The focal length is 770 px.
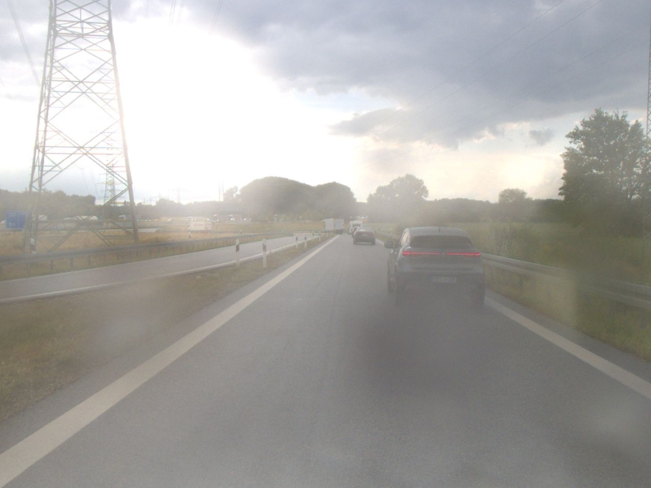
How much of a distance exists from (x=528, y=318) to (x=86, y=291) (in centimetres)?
1090

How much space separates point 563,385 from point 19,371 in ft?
18.3

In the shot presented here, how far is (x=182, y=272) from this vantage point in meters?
26.2

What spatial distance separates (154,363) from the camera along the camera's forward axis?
8629mm

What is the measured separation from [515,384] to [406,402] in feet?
4.88

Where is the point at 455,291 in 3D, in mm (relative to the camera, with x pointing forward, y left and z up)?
(14043, -2379, -829)

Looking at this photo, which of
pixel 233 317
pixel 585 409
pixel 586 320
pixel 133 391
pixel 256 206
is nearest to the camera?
pixel 585 409

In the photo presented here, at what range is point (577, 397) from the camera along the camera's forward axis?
707cm

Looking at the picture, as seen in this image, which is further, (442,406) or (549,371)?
(549,371)

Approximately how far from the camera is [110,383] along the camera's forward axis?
24.2ft

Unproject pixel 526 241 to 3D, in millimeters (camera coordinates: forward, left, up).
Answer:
(28955, -7596, 90)

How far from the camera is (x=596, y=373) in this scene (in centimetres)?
831

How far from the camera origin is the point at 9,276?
27125mm

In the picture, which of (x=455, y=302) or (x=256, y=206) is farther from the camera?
(x=256, y=206)

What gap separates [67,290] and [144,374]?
1127 centimetres

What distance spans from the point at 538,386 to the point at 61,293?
1329cm

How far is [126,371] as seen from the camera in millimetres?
8186

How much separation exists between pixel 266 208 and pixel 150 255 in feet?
49.7

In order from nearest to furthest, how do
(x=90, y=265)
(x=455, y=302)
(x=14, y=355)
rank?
(x=14, y=355) → (x=455, y=302) → (x=90, y=265)

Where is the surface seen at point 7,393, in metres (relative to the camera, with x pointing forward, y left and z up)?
(7.14, 2.89, -1.29)

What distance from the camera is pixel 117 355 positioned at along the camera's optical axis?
9499mm

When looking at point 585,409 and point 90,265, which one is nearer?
point 585,409

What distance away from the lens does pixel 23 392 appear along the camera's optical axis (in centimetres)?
732
